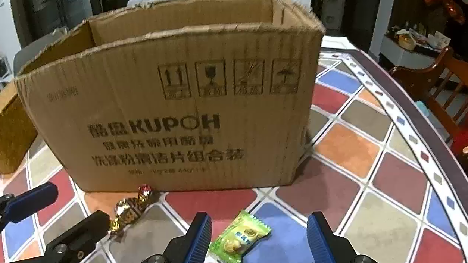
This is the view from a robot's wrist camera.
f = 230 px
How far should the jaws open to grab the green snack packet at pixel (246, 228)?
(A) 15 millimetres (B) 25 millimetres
B
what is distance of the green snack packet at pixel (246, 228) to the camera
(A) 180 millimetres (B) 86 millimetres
A
